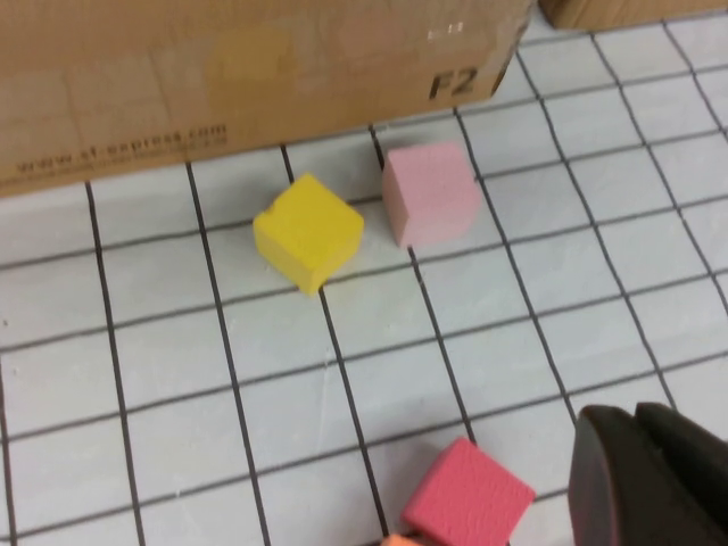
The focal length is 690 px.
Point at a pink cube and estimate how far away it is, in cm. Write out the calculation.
Position in the image: (433, 199)
Endpoints: (424, 144), (439, 241)
Apparent span = sqrt((439 - 424)^2 + (241 - 144)^2) = 98 px
Actual span: about 4.7 cm
Depth = focal length * actual span / apparent span = 690 * 4.7 / 98 = 33.1 cm
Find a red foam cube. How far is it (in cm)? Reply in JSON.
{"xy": [469, 503], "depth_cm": 26.8}
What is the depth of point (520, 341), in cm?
32.6
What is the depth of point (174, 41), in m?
0.265
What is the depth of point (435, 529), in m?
0.265
